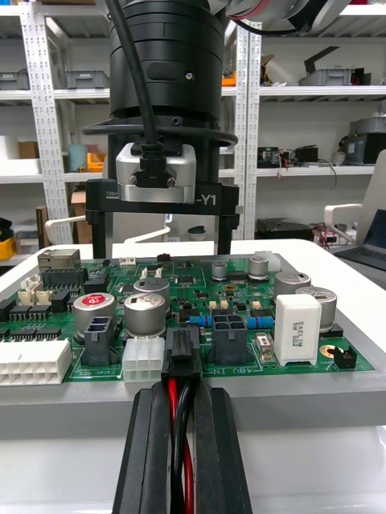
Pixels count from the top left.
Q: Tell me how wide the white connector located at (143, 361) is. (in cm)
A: 1.4 cm
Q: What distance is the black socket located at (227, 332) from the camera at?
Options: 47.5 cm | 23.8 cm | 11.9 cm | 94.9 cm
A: 11.9 cm
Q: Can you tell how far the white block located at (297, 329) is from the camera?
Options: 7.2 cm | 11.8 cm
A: 11.8 cm
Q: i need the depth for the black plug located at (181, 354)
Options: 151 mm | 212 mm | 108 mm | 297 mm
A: 108 mm
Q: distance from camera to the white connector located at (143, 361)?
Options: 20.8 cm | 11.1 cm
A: 11.1 cm
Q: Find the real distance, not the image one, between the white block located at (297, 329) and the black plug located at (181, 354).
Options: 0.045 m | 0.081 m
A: 0.045 m
